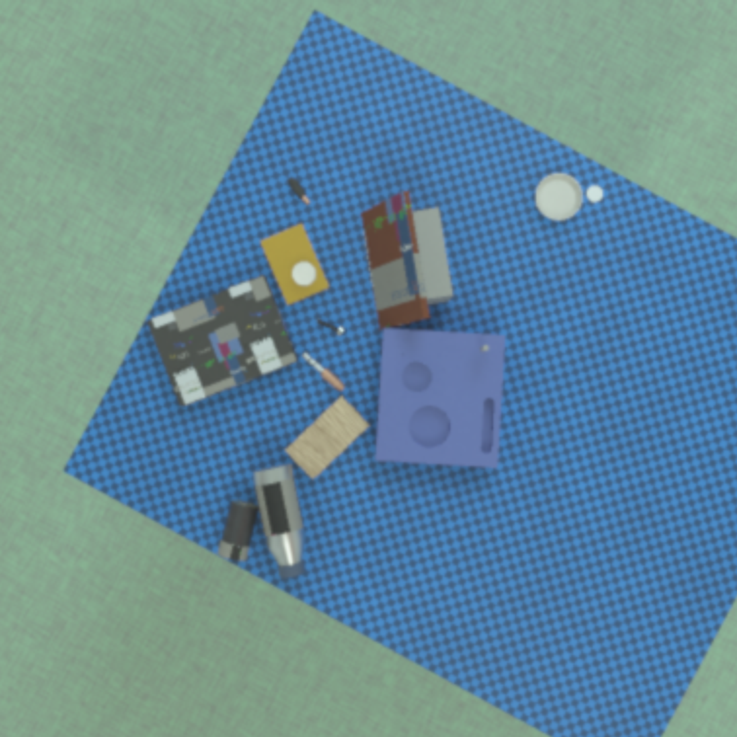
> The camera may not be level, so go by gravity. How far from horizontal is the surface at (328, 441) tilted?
0°
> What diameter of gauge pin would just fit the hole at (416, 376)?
3.3 centimetres
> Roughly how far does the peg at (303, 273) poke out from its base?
0.9 centimetres
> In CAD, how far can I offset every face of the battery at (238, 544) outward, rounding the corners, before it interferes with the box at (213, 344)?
11.9 centimetres
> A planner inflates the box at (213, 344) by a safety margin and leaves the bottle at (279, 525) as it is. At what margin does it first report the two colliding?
9.7 centimetres
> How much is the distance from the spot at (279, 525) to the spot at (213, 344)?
21.5 centimetres
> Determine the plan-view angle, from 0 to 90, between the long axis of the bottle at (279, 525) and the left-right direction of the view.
78°
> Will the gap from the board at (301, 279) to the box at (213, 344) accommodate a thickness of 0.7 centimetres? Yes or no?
yes
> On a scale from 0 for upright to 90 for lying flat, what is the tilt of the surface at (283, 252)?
90°
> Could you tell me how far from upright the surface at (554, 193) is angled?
89°
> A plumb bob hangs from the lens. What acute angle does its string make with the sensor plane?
88°
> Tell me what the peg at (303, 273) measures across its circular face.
2.6 centimetres
